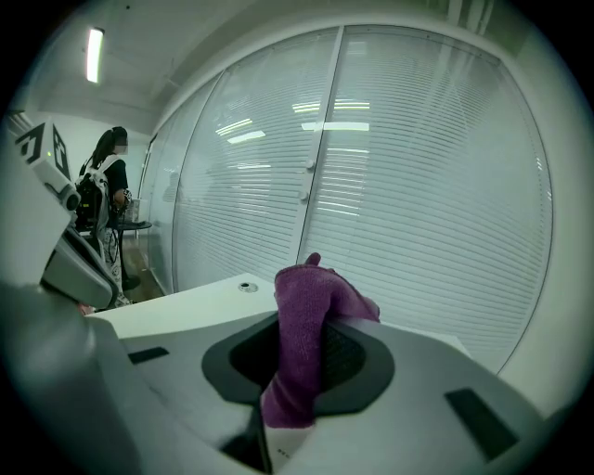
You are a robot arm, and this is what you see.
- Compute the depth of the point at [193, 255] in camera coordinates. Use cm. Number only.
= 79.9
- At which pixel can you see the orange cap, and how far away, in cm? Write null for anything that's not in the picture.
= null
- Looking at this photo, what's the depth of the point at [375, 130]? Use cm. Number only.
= 37.8
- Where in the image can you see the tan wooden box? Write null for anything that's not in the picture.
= null
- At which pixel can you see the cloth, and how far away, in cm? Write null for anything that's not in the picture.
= [302, 344], 8.1 centimeters
